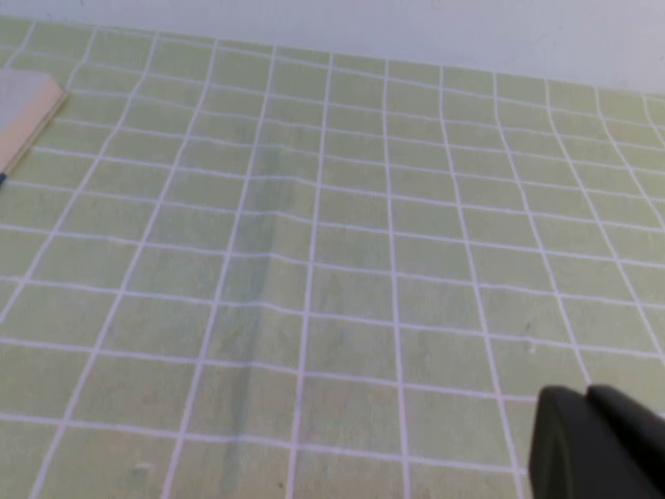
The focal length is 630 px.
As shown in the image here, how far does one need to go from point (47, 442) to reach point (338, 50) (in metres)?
0.401

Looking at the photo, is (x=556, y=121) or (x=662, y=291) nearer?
(x=662, y=291)

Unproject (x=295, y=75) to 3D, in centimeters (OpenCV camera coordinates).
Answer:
(-2.8, -15.1, 51.0)

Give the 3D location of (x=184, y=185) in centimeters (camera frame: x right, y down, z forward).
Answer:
(-9.1, -4.8, 39.2)

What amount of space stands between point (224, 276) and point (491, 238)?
16.8cm

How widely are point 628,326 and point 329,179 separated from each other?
0.654ft

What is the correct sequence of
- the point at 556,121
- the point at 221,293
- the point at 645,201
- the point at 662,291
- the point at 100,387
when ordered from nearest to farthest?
the point at 100,387, the point at 221,293, the point at 662,291, the point at 645,201, the point at 556,121

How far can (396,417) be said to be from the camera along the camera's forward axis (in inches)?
11.11

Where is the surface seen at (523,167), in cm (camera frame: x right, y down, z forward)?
(14.1, -6.9, 46.2)

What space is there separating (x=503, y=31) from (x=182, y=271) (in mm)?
362

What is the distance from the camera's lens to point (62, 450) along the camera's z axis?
0.250m

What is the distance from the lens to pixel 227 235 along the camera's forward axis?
361 millimetres

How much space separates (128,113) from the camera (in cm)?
44.2

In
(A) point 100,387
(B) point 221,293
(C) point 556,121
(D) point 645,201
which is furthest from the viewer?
(C) point 556,121

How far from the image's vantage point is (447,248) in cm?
37.8

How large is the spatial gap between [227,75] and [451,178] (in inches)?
7.71

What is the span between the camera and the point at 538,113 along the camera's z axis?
20.68 inches

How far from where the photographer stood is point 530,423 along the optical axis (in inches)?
11.39

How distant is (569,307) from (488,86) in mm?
256

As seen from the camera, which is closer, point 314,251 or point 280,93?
point 314,251

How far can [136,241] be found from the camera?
34.7cm

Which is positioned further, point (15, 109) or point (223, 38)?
point (223, 38)

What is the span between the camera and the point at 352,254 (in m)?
0.363
